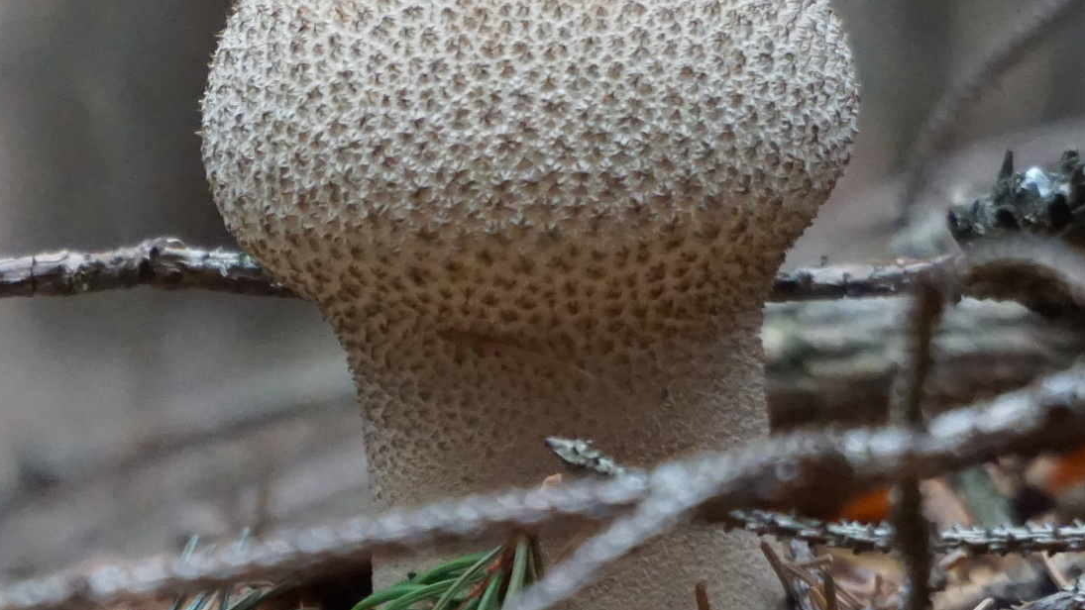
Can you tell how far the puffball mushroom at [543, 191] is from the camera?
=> 16 centimetres
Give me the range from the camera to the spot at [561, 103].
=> 16 centimetres
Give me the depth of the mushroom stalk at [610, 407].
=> 17 centimetres
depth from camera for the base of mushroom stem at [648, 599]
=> 18 centimetres
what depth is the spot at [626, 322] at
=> 17 centimetres
